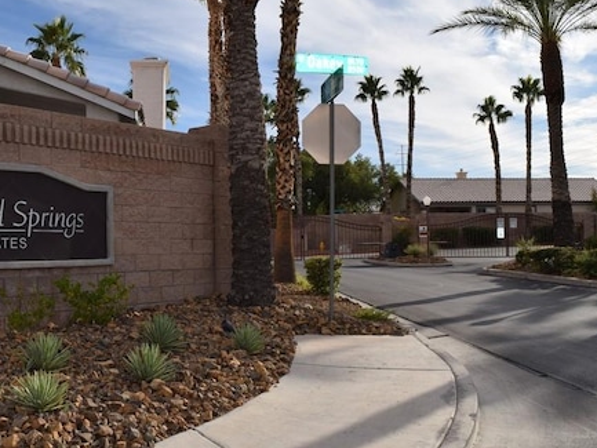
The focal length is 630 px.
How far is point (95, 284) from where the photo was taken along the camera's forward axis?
8523mm

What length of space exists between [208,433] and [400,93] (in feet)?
155

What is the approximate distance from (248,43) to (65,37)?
25.8 meters

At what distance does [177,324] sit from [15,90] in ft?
18.3

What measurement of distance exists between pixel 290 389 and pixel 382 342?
9.29 ft

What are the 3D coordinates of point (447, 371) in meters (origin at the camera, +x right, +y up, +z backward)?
(1.66, -1.66, -7.27)

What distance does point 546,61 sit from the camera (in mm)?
22396

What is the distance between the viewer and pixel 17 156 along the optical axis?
7.75m

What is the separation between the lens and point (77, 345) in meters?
6.72

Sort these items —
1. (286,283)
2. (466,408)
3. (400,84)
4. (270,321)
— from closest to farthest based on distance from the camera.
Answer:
(466,408), (270,321), (286,283), (400,84)

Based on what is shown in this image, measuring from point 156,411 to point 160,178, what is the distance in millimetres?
5149

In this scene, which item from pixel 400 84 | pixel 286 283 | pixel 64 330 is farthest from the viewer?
pixel 400 84

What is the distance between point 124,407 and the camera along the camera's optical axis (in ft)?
16.1

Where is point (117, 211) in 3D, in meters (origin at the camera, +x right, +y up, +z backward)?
(-2.59, 0.18, -8.91)

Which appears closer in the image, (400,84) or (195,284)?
(195,284)

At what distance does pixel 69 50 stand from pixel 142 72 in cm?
1684

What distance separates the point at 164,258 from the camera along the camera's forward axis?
9.56 m

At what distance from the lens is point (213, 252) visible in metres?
10.4

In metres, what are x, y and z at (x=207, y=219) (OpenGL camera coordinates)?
(-1.50, 0.07, -10.32)

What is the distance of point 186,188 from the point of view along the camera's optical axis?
998 cm

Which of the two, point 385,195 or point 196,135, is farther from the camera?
point 385,195

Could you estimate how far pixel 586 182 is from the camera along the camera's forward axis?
2584 inches

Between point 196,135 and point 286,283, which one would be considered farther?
point 286,283
